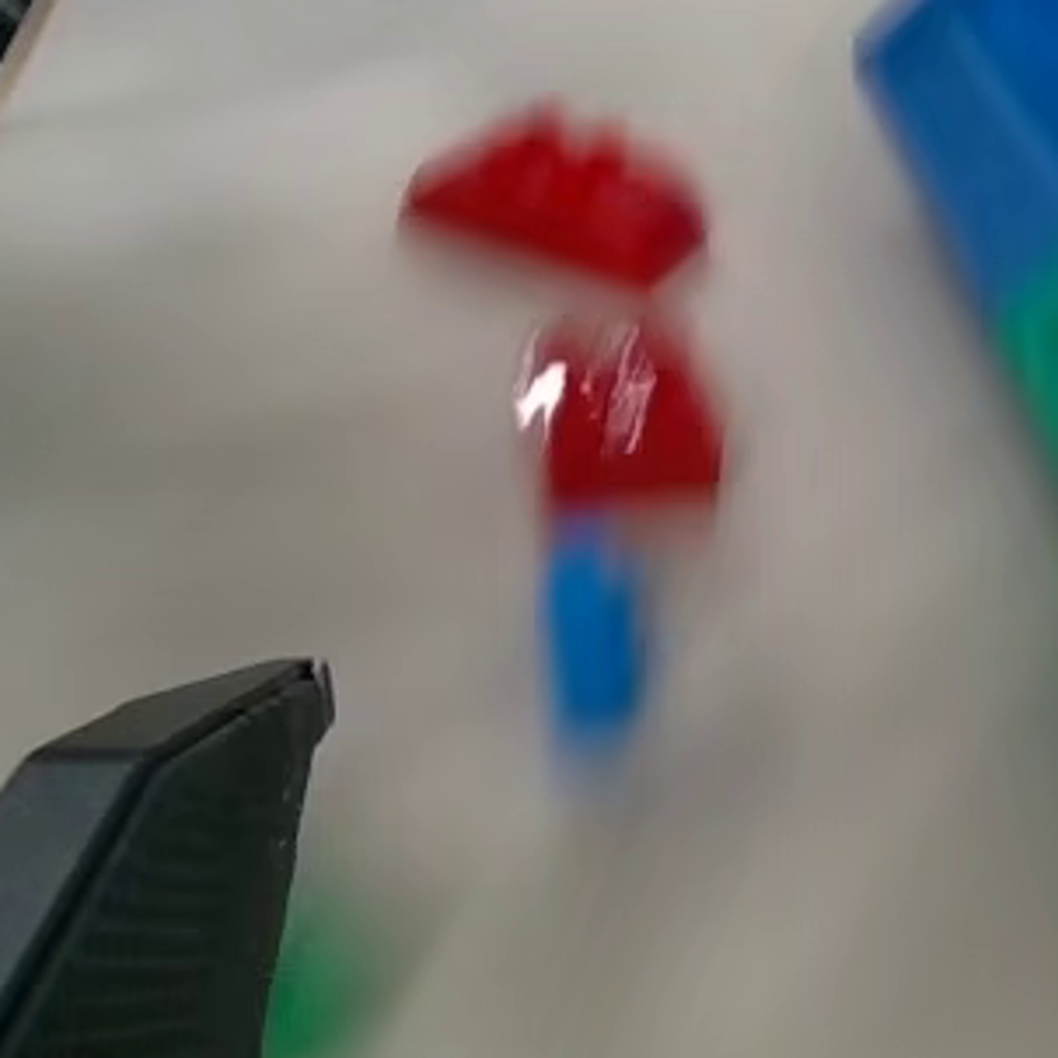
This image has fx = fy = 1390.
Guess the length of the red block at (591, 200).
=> 6.0 cm
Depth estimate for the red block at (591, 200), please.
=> 29.1 cm
